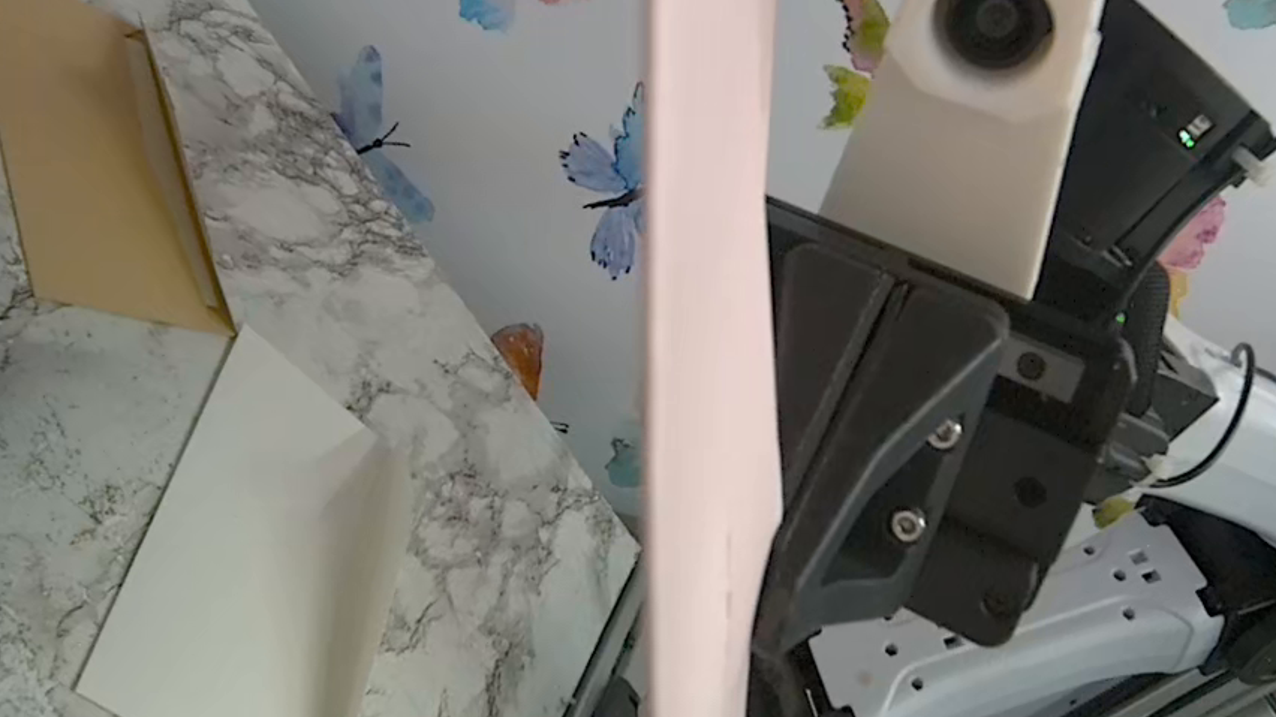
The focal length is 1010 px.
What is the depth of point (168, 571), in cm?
42.3
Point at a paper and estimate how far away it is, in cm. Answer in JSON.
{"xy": [231, 656], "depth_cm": 42.4}
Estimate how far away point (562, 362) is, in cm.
86.0
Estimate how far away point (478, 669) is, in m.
0.551
